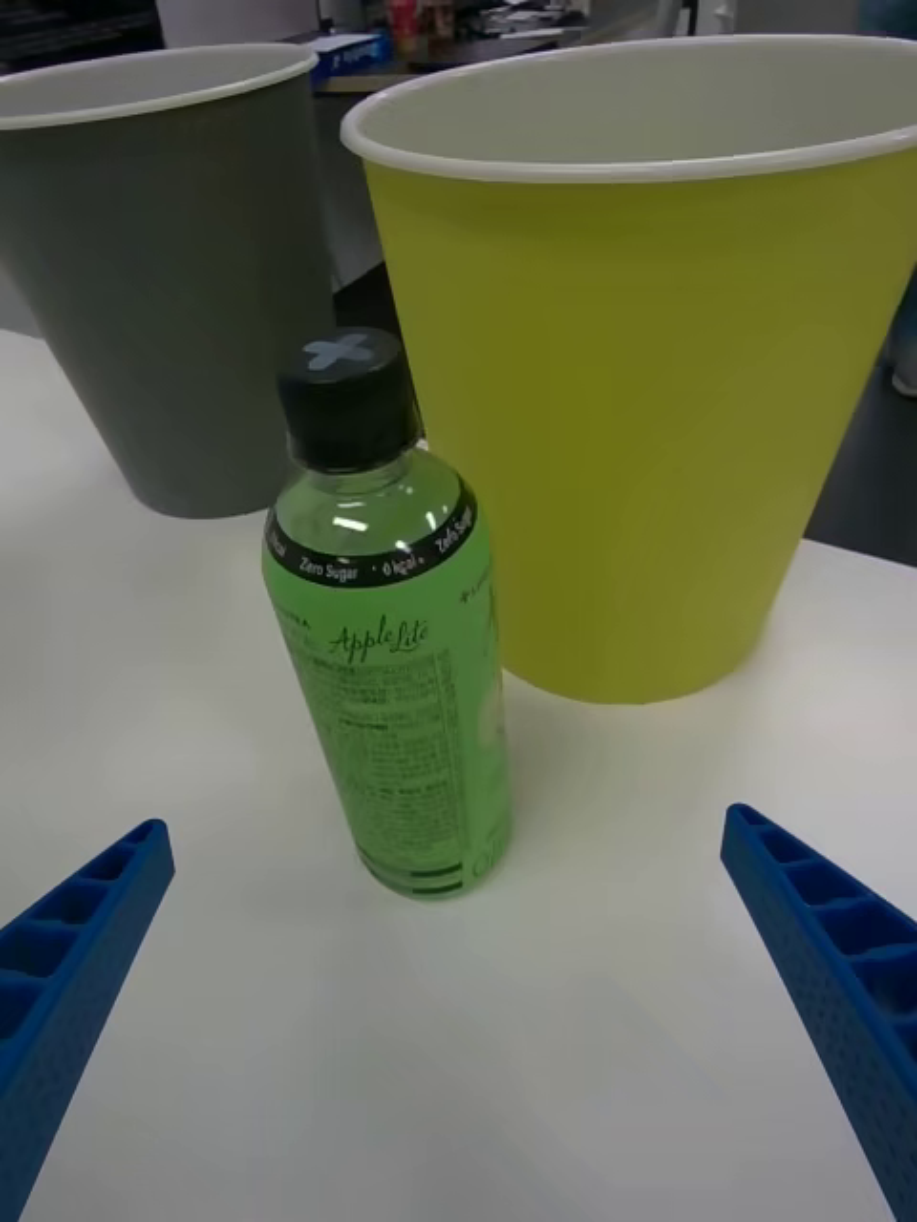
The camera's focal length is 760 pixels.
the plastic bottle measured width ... 0.058m
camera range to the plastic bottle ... 0.187m
